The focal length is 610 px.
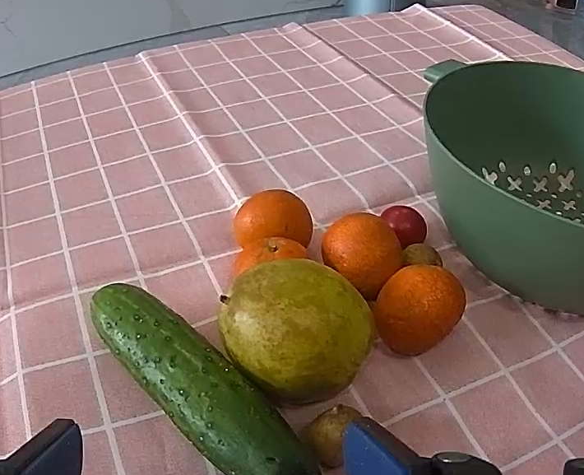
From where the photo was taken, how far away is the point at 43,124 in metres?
0.51

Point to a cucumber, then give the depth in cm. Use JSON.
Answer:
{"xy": [202, 392], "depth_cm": 24.8}

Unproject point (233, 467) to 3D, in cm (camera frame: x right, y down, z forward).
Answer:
(-2.2, 9.1, 23.2)

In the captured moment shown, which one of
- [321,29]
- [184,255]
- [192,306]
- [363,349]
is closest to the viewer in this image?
[363,349]

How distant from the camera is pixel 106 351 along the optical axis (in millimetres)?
307

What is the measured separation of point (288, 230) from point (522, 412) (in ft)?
0.52

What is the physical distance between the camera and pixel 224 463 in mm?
235

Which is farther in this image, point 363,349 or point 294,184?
point 294,184

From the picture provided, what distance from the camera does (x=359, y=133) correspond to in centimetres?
47.8

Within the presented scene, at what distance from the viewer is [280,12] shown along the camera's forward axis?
1.87 meters

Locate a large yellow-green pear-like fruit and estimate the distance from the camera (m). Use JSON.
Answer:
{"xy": [297, 330], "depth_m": 0.250}

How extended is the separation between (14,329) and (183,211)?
13.8cm

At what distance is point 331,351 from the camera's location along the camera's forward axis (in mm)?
252

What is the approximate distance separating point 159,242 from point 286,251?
0.10 metres

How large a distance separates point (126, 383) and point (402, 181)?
233 millimetres

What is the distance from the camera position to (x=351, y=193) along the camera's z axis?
1.347 feet

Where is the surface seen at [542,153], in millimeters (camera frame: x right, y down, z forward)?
(185, -63, 424)

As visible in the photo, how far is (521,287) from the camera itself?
1.024 ft

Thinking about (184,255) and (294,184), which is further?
(294,184)
